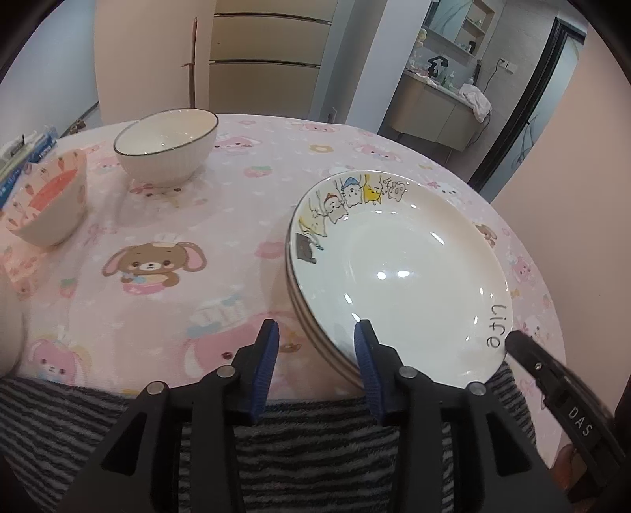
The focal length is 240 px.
Q1. Is the spot at (361, 209) located more distant from the camera compared to the spot at (262, 341)?
A1. yes

Q2. Give the depth of the spot at (514, 256) relative to the camera. Round it.
A2. ~30 centimetres

Q3. From the camera's point of view, is the spot at (234, 179) more than 10 centimetres away?
A3. yes

Q4. What distance is there between the spot at (256, 360) and the spot at (361, 209)? Round it.
A4. ~17 centimetres

Q5. what depth is the spot at (136, 303) at
Round it.
A5. ~14 centimetres

Q6. Report the point-to-point distance between the spot at (352, 296) and the spot at (234, 179). Round it.
A6. ~18 centimetres

